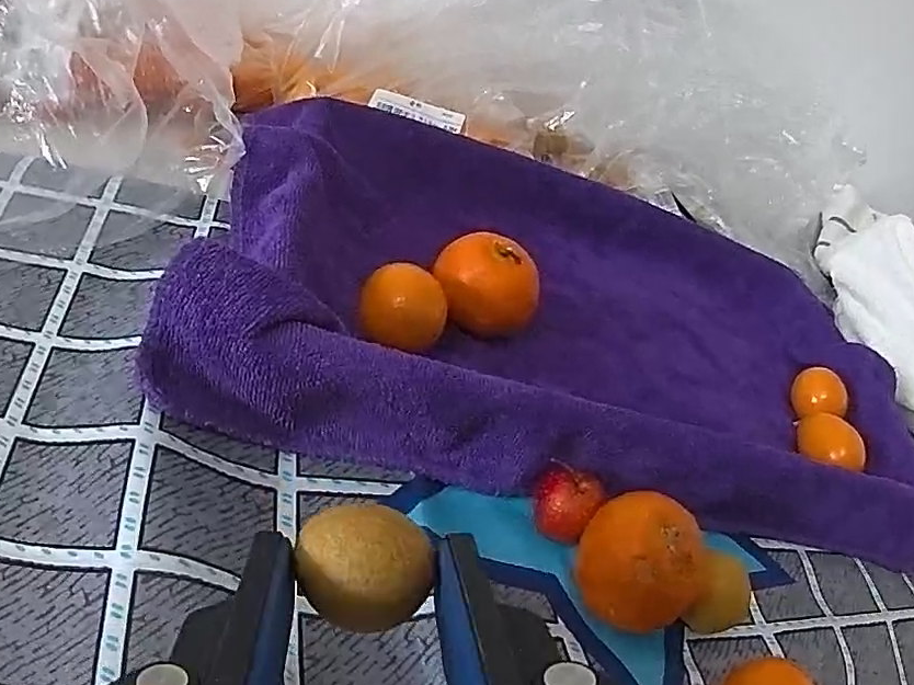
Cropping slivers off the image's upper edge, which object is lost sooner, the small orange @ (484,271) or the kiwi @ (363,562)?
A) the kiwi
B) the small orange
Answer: B)
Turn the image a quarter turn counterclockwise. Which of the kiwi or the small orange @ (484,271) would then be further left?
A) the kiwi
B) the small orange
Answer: B)
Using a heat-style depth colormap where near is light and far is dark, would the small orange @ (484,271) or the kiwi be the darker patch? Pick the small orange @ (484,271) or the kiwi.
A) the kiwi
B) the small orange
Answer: B)
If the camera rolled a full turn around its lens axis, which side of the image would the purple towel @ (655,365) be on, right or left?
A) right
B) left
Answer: A)
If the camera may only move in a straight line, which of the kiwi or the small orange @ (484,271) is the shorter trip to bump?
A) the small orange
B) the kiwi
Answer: B)
